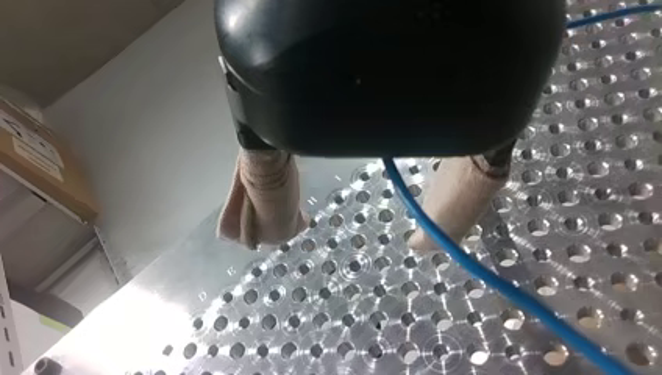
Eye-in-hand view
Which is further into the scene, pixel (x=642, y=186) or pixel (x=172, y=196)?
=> pixel (x=172, y=196)
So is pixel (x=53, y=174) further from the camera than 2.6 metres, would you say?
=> No.
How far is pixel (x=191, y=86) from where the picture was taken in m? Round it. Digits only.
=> 1.7
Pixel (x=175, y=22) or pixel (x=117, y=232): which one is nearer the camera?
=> pixel (x=117, y=232)
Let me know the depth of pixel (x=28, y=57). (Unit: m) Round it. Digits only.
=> 2.0
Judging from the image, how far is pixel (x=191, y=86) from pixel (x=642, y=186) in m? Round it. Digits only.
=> 1.7
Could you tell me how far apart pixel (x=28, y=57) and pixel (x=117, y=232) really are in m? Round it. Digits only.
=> 1.1
